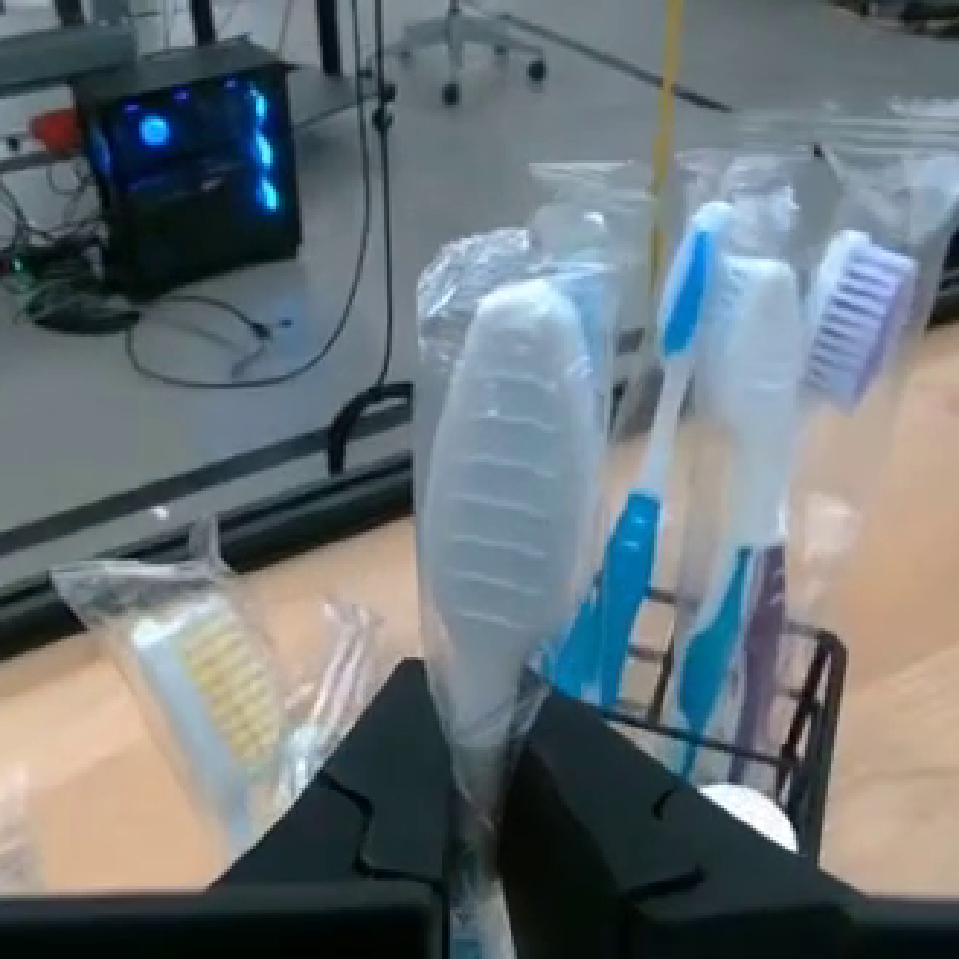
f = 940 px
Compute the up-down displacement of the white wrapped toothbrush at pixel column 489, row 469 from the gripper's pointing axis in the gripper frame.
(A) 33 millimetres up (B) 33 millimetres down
A
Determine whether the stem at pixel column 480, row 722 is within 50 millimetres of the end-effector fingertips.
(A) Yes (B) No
A
